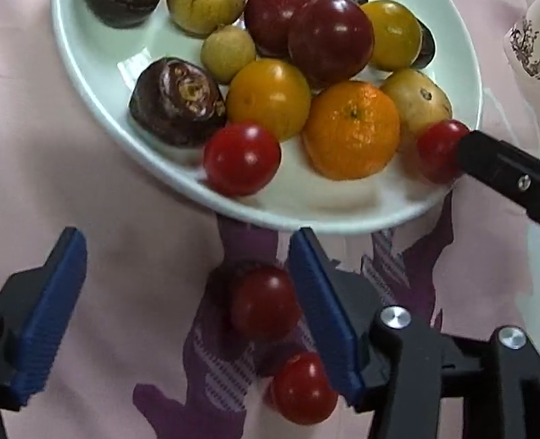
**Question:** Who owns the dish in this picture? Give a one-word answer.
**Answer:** Unknown

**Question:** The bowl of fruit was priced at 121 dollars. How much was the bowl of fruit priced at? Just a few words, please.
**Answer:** 121 dollars

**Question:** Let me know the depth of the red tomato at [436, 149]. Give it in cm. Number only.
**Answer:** 18.4

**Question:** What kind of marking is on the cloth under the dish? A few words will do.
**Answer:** Purple shapes, some with pale stripes

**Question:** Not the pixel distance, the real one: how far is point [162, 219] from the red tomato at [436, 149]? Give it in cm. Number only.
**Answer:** 12.8

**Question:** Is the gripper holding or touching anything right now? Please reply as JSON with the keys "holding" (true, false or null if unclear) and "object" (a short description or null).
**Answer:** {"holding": false, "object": null}

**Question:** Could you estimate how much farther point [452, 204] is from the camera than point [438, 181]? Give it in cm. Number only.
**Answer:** 4.8

